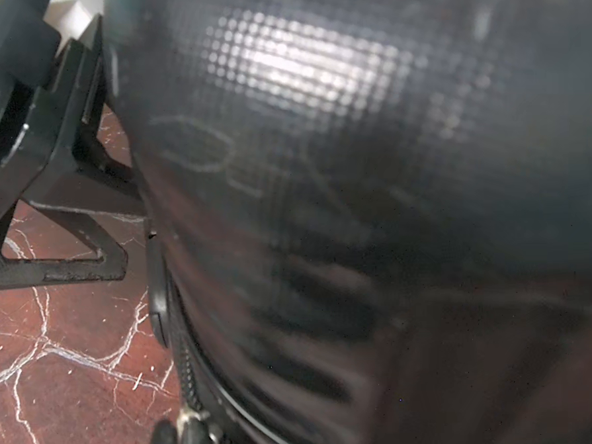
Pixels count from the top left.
In this image, the depth of the point at column 45, row 38 is roughly 12 cm.
Of the point at column 6, row 279 and the point at column 120, row 401, the more remote from the camera is the point at column 120, row 401.
Ranking the point at column 81, row 168 and the point at column 61, row 358 by depth, the farther comes out as the point at column 61, row 358.
The vector from the point at column 120, row 401 to the point at column 81, row 168 has a length of 16 cm.
Measured from the camera, the point at column 8, row 98 is 10 cm away.
The point at column 114, row 272 appears at a camera distance of 20 cm.
